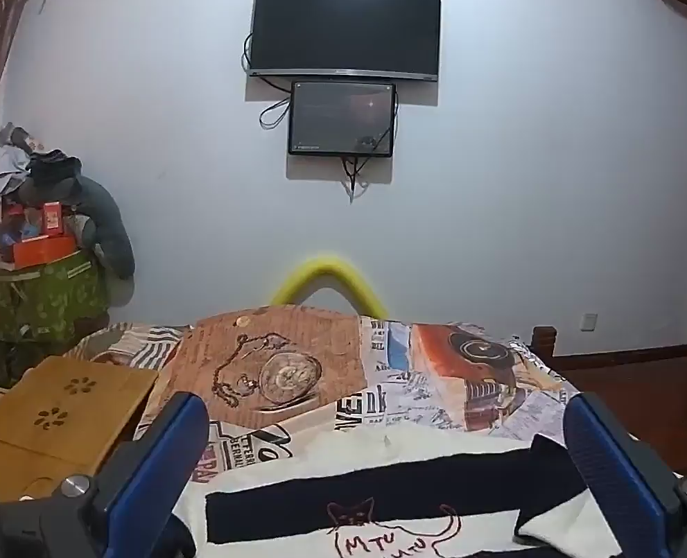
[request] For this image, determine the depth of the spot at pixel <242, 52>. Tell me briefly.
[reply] Somewhere near 5.0 ft.
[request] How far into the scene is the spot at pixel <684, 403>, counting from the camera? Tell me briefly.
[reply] Around 4.8 ft.
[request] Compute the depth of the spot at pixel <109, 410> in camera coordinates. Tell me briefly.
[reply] 2.4 ft.
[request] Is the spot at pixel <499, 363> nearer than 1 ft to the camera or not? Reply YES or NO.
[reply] NO
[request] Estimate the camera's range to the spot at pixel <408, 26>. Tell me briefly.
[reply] Looks like 4.7 ft.
